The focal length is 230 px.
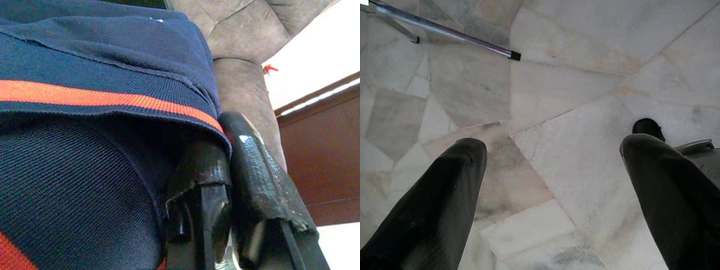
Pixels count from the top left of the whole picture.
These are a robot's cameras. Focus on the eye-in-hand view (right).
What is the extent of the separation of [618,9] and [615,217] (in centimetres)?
55.4

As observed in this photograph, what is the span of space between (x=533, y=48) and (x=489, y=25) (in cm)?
16.1

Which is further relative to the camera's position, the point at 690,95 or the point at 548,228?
the point at 548,228

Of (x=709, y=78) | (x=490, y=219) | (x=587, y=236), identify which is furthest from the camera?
(x=490, y=219)

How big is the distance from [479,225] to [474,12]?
0.686 metres

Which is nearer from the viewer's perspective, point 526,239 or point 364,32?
point 526,239

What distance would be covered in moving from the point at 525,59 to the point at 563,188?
1.285ft

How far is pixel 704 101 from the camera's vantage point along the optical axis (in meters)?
0.557

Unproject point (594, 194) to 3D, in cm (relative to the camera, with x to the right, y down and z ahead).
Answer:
(14.3, 16.5, 64.3)

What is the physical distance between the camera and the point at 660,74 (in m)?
0.579

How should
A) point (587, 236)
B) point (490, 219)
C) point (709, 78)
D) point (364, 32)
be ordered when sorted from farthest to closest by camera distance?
point (364, 32) → point (490, 219) → point (587, 236) → point (709, 78)

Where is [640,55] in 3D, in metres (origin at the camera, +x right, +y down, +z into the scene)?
(0.252, -0.205, 0.589)

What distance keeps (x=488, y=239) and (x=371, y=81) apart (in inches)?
29.40

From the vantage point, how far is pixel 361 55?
89.0 centimetres

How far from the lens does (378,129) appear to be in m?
0.893

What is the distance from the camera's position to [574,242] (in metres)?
0.672

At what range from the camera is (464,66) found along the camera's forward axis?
733 mm

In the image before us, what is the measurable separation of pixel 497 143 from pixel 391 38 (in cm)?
57.6

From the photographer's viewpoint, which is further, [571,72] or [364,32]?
[364,32]

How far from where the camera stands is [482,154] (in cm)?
9.9

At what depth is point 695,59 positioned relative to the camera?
0.557 meters

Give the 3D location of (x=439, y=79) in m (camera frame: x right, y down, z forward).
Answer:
(-0.351, -0.190, 0.772)

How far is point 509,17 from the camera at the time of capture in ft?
2.212
